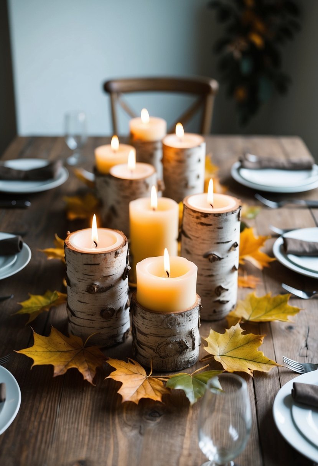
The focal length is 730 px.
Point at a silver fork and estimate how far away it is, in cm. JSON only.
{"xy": [299, 291], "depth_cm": 140.4}
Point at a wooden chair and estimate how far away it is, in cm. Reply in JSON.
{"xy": [166, 86], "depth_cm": 249.5}
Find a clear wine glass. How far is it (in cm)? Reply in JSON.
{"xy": [75, 135], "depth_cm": 199.2}
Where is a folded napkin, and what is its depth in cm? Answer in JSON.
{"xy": [275, 163], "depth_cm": 187.8}
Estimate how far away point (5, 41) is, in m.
3.293
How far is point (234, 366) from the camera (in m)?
1.206
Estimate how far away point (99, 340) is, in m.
1.256
